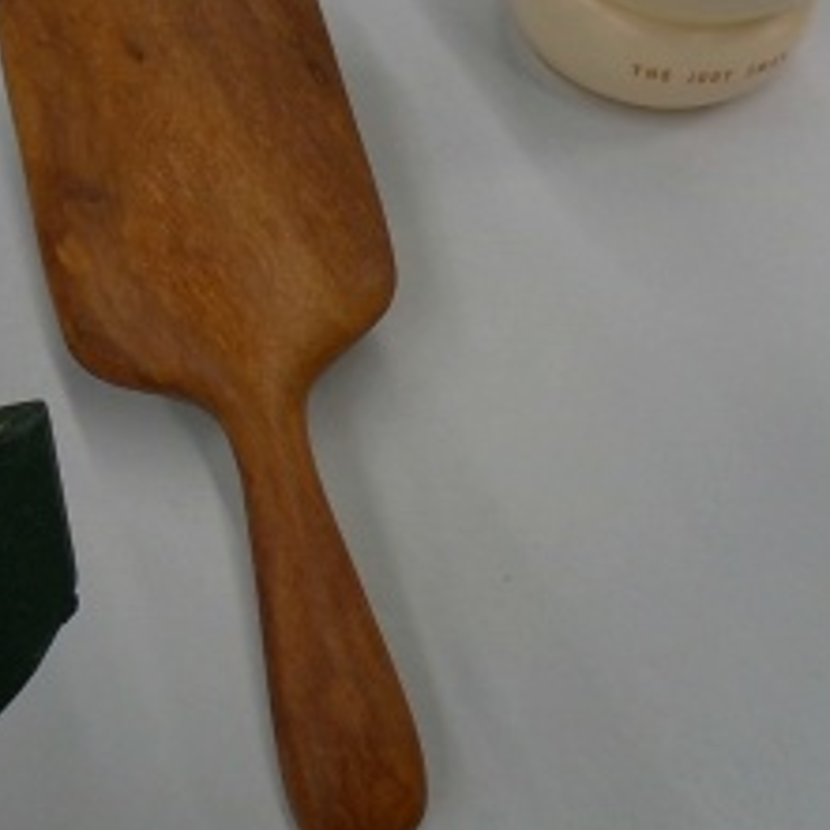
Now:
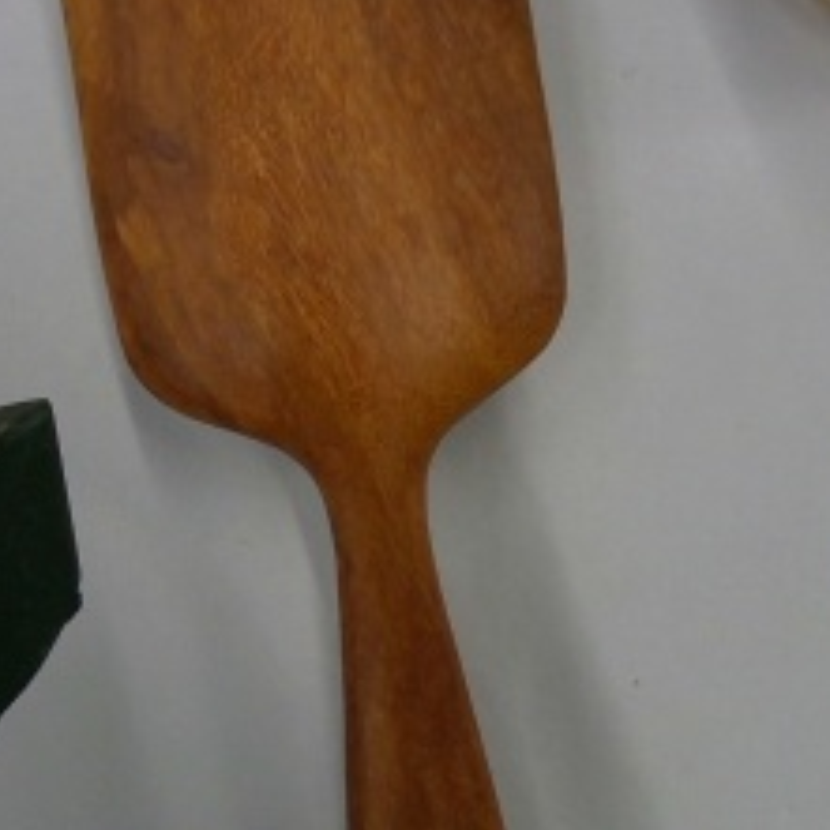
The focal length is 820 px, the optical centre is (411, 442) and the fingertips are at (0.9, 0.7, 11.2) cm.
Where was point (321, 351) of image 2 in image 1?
[212, 316]
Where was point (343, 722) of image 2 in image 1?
[259, 623]
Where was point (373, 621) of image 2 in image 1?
[272, 518]
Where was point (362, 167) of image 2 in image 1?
[232, 190]
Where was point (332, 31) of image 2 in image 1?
[203, 108]
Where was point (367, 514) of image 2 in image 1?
[259, 435]
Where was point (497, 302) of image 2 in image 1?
[341, 275]
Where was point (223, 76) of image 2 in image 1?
[128, 142]
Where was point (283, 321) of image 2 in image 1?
[183, 298]
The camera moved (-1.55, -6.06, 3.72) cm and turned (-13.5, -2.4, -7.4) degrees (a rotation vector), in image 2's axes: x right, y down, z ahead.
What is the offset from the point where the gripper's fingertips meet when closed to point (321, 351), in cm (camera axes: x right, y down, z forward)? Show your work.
Match in image 1: (212, 316)
Lens distortion: small
Without the rotation = (212, 316) rotated by (13.5, 2.4, 7.4) degrees = (267, 85)
Disparity in y = 85 - 351 = -266 px
Pixels from centre = 85 - 442 = -357 px
Depth = (focal length * move down - pixels from centre * move ahead) / disparity = (820 * (-6.06) - (-357) * 3.72) / (-266) = (-4969.2 - (-1328.04)) / (-266) = -3641.16 / (-266) = 13.7 cm
Right of the camera = (x - centre x) * depth / focal length = (321 - 411) * 13.7 / 820 = -1.5 cm
Down from the camera = (y - centre y) * depth / focal length = (351 - 442) * 13.7 / 820 = -1.5 cm
Offset = (right, down, depth) - fingertips = (-1.5, -1.5, 13.7) - (0.9, 0.7, 11.2) = (-2.4, -2.2, 2.5) cm
Between the fingers? no
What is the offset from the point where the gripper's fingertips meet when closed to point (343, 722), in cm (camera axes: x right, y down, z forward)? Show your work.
Match in image 1: (259, 623)
Lens distortion: small
Without the rotation = (259, 623) rotated by (13.5, 2.4, 7.4) degrees = (288, 409)
Disparity in y = 409 - 722 = -313 px
Pixels from centre = 409 - 442 = -33 px
Depth = (focal length * move down - pixels from centre * move ahead) / disparity = (820 * (-6.06) - (-33) * 3.72) / (-313) = (-4969.2 - (-122.76)) / (-313) = -4846.44 / (-313) = 15.5 cm
Right of the camera = (x - centre x) * depth / focal length = (343 - 411) * 15.5 / 820 = -1.3 cm
Down from the camera = (y - centre y) * depth / focal length = (722 - 442) * 15.5 / 820 = 5.3 cm
Offset = (right, down, depth) - fingertips = (-1.3, 5.3, 15.5) - (0.9, 0.7, 11.2) = (-2.2, 4.6, 4.3) cm
Between the fingers? no
